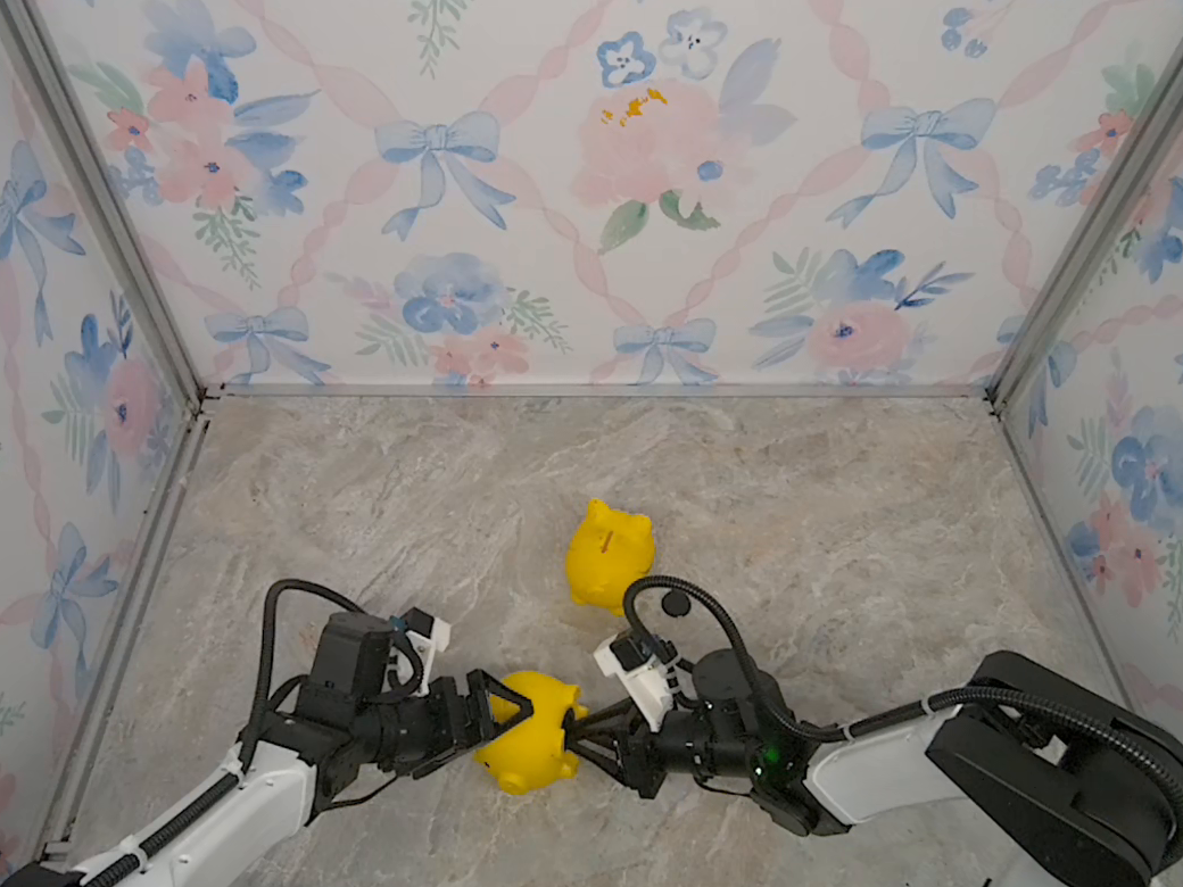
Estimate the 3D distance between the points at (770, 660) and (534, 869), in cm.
35.0
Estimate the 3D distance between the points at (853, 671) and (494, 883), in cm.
45.5
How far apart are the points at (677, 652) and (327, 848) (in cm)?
39.9
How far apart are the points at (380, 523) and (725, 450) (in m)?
0.477
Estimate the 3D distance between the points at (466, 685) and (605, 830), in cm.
22.3
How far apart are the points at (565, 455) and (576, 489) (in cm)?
6.3
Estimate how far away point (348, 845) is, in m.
0.841
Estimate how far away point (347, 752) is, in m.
0.657
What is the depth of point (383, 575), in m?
1.039
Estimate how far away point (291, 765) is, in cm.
60.9
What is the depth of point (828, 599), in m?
1.022
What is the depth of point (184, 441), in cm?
123.5
